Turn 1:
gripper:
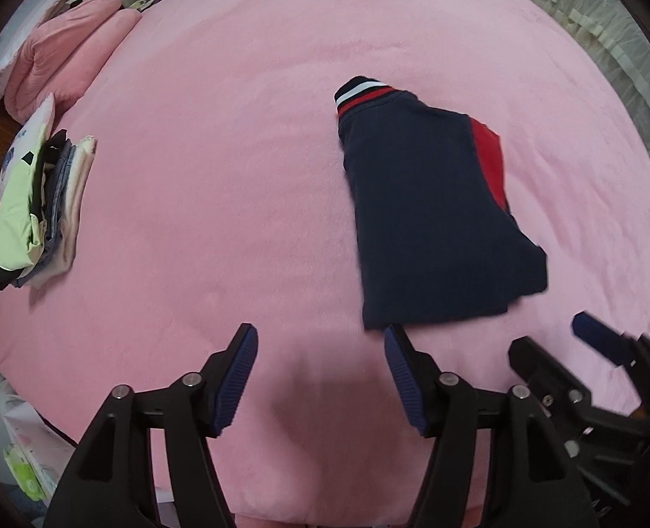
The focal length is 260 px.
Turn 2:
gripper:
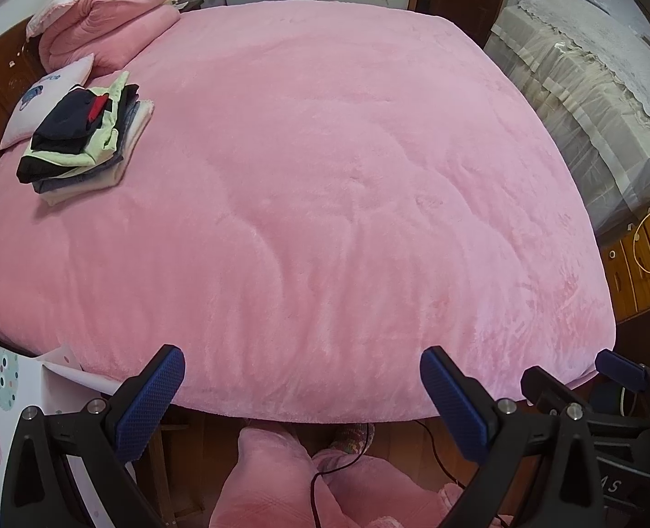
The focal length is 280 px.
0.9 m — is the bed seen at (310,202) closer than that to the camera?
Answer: Yes.
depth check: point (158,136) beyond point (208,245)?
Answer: Yes.
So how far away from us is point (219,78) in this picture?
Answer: 0.681 m.
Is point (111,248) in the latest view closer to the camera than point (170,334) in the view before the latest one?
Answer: No.
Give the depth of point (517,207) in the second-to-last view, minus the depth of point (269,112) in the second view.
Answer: -0.402 m.
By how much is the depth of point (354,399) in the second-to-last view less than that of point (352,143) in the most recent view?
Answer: 0.395 m.
